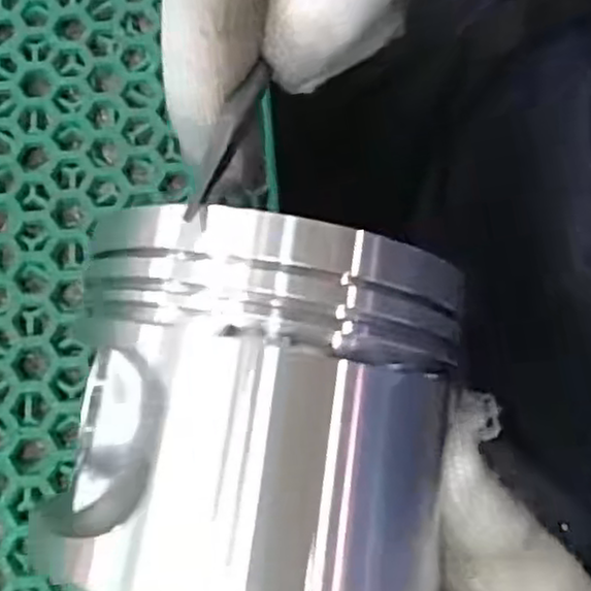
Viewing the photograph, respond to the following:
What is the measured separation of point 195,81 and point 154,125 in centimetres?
7.3

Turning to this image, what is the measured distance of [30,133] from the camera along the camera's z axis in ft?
0.673

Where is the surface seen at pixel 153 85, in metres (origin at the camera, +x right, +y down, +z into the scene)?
(-0.043, -0.063, 0.209)

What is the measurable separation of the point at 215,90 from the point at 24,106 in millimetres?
95

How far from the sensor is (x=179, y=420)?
0.129 meters

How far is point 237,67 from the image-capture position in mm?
138

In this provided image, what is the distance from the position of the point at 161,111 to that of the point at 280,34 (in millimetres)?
74

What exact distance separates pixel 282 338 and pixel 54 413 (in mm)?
88

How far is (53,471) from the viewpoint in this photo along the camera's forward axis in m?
0.193

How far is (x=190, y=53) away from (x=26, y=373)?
4.26 inches

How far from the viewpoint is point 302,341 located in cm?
13.7

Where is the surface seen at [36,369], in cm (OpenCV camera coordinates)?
(-7.3, 2.1, 20.2)

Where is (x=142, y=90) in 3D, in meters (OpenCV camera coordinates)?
(-0.046, -0.062, 0.209)

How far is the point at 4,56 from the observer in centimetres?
20.8

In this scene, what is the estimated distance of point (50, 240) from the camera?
0.201 meters

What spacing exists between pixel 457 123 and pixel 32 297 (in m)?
0.199

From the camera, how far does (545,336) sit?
0.302 meters

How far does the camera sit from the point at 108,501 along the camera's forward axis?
0.399 ft
